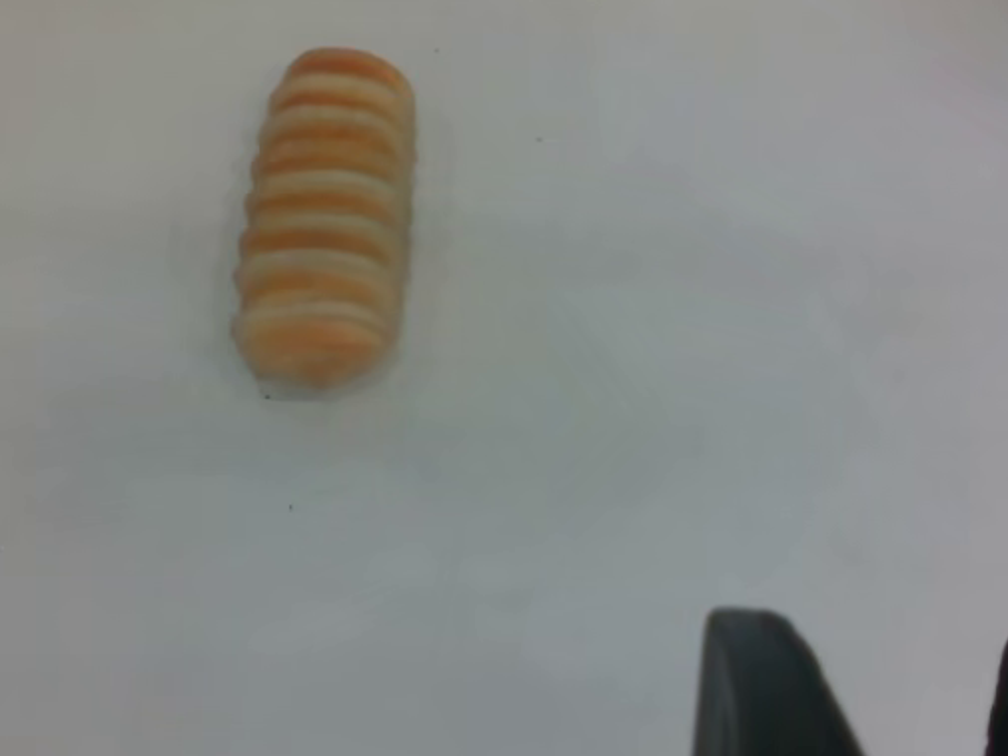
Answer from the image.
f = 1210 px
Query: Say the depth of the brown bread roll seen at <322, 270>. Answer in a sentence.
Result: It's roughly 43.9 centimeters from the lens.
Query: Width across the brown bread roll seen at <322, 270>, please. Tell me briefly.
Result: Around 6.1 centimeters across.
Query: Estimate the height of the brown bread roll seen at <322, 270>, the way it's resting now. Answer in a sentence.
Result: It's 4.2 centimeters tall.
